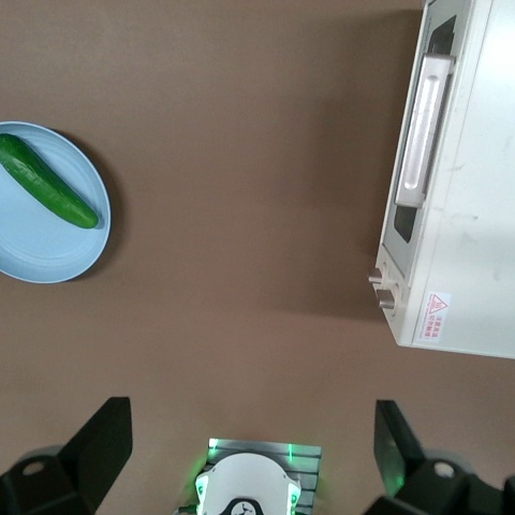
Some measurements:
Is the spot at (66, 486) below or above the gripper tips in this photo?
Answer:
In the photo, the spot at (66, 486) is below the gripper tips.
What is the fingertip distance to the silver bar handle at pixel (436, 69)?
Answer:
The fingertips are 32.4 centimetres from the silver bar handle at pixel (436, 69).
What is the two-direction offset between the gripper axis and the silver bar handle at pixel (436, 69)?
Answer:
To center the silver bar handle at pixel (436, 69) on the tool axis, the gripper moves 13.7 centimetres right and 18.9 centimetres up.
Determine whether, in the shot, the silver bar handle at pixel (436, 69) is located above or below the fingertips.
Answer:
The silver bar handle at pixel (436, 69) appears above the fingertips in the shot.
